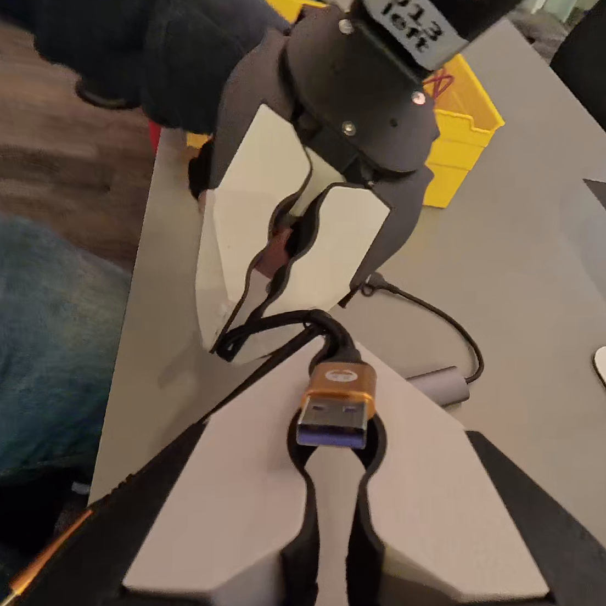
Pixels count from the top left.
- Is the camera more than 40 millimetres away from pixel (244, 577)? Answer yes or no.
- yes
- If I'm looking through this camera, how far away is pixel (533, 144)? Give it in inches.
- about 28.4 inches
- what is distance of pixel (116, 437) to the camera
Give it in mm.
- about 266 millimetres
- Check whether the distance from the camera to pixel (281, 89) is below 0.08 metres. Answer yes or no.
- no
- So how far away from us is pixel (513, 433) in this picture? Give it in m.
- about 0.319 metres
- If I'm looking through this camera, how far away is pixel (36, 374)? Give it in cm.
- about 35.0 centimetres
